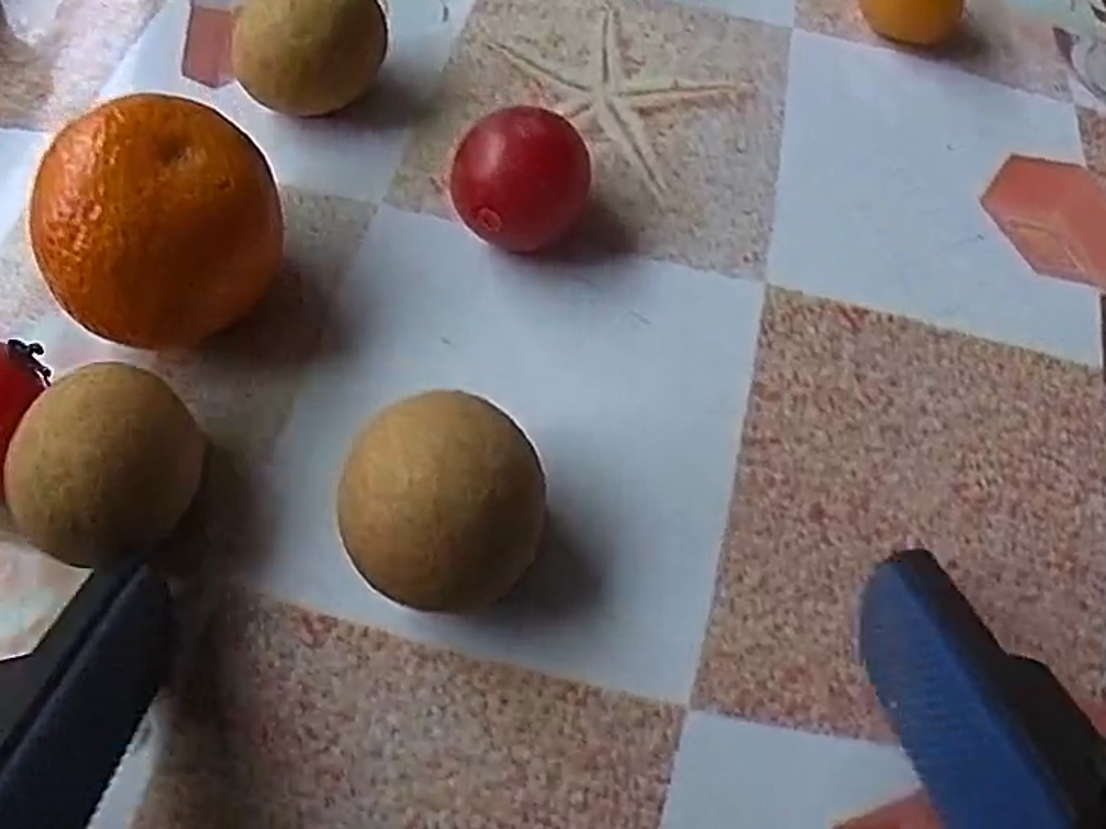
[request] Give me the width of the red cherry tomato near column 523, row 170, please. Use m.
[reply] The red cherry tomato near column 523, row 170: about 0.021 m.
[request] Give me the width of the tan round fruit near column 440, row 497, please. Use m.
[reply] The tan round fruit near column 440, row 497: about 0.024 m.
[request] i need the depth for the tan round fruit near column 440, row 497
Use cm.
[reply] Looks like 10.1 cm.
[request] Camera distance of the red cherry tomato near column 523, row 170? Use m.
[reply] Estimated at 0.134 m.
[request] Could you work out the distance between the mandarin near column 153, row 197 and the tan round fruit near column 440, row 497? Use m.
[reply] Looks like 0.055 m.
